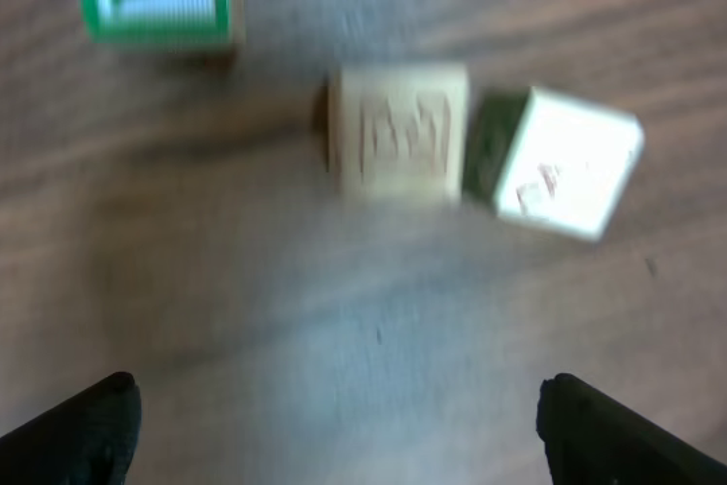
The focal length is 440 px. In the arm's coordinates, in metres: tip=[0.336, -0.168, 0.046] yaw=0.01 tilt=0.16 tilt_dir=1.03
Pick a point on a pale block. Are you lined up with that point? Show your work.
Pale block: pixel (397, 105)
Where the gripper would land: (319, 292)
Error right in the image ≈ 0.017 m
Error up in the image ≈ 0.061 m
Image right, in the arm's axes = (cos(yaw), sin(yaw)) = (cos(0.01), sin(0.01)) = (1.000, 0.010)
Image up, in the arm's axes = (-sin(yaw), cos(yaw)) = (-0.010, 1.000)
Move = error right × image right + error up × image up = 0.017 × (1.000, 0.010) + 0.061 × (-0.010, 1.000) = (0.016, 0.061) m
Goal = tip + move = (0.336, -0.168) + (0.016, 0.061) = (0.352, -0.107) m
Length of the move = √(0.016² + 0.061²) = 0.063 m
Lined up (within 0.02 m)? 0.063 ≥ 0.02, so no
